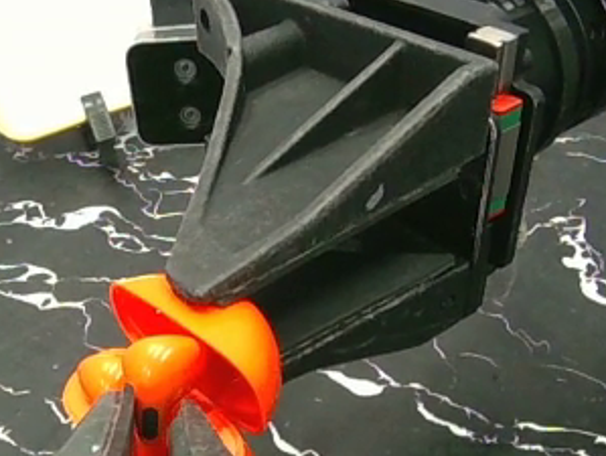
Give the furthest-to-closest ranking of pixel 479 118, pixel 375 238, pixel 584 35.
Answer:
pixel 584 35, pixel 375 238, pixel 479 118

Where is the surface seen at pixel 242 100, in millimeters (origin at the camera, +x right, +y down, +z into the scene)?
(-15, -31, 201)

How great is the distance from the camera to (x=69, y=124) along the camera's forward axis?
0.466 metres

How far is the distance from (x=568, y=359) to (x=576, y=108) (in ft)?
0.504

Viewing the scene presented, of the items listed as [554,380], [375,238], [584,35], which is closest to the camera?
[375,238]

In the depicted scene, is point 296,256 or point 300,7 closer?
point 296,256

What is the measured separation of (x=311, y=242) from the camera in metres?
0.163

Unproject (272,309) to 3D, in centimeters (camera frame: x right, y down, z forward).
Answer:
(-0.7, 1.9, 18.3)

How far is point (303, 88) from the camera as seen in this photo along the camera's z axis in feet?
0.688

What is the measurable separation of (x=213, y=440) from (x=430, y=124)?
0.086 metres

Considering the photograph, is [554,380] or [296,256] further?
[554,380]

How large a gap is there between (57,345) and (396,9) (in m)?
0.252

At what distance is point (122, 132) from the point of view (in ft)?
1.645

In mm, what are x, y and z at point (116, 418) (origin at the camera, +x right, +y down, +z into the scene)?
(-31, 31, 127)

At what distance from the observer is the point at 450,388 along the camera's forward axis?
36.0cm

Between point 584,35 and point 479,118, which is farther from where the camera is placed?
point 584,35

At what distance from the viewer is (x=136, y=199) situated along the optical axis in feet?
1.500

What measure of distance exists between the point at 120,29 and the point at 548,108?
31.6 cm

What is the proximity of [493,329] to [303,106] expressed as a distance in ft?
0.700

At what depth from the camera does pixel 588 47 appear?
0.246m

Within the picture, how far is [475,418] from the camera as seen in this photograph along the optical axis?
1.144 ft

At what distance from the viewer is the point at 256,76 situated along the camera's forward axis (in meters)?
0.209

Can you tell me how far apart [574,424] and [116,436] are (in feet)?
0.884
